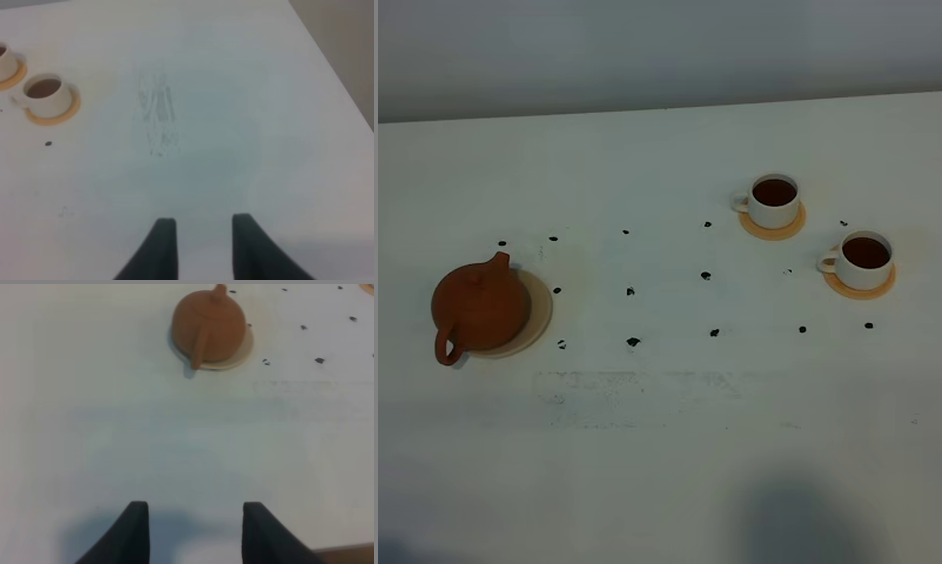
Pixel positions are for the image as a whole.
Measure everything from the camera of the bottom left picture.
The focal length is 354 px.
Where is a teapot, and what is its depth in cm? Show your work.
Location: (209, 324)
Endpoints: (172, 338), (243, 314)
Size in pixels = sqrt((243 - 172)**2 + (338 - 314)**2) = 75 px
Actual size ~ 9.0 cm
Distance = focal length * actual size / size in pixels = 354 * 9.0 / 75 = 42.5 cm
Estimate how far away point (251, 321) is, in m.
0.47
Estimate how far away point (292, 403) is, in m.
0.41
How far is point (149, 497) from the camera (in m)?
0.34
